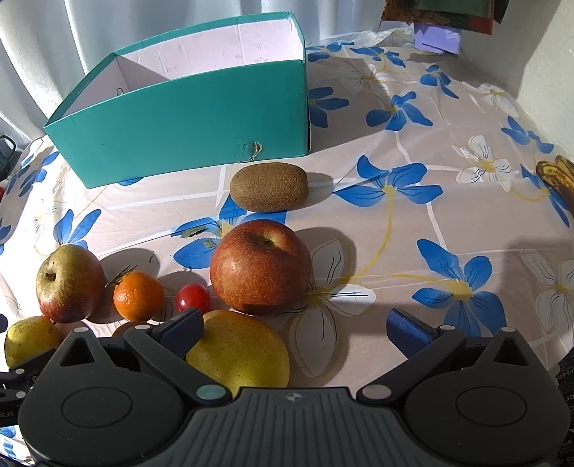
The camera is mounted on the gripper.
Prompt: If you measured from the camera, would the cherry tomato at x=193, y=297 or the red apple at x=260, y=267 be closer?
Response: the red apple

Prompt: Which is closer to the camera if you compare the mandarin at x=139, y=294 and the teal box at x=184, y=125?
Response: the mandarin

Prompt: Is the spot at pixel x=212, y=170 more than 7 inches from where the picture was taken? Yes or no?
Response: yes

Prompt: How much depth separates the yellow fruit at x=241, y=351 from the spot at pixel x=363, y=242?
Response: 3.4 inches

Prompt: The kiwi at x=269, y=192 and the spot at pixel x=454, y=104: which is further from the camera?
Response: the spot at pixel x=454, y=104

